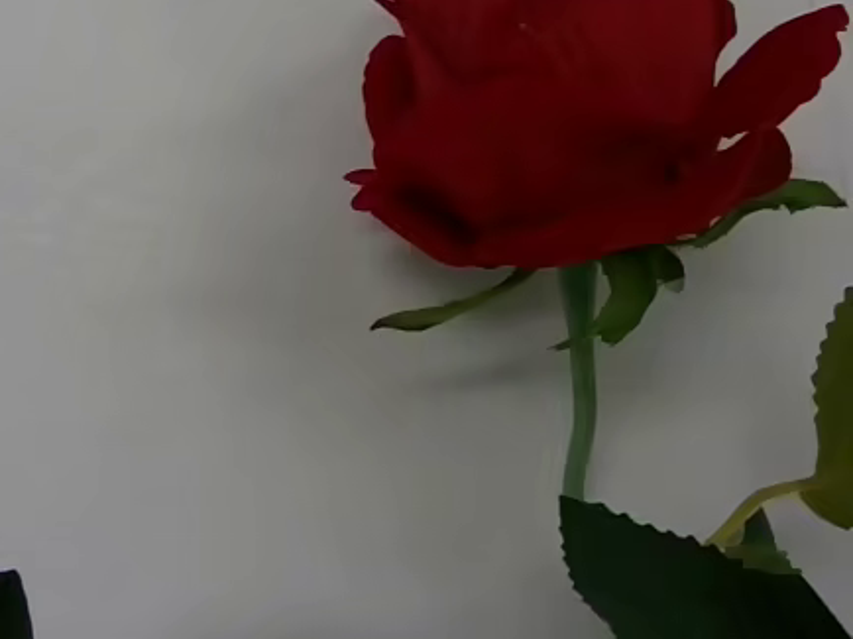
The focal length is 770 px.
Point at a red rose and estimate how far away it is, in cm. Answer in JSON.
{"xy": [568, 69], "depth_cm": 12.2}
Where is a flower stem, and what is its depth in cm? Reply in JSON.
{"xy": [578, 288], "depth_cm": 18.0}
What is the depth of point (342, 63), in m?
0.189
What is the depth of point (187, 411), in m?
0.176
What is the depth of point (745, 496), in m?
0.178
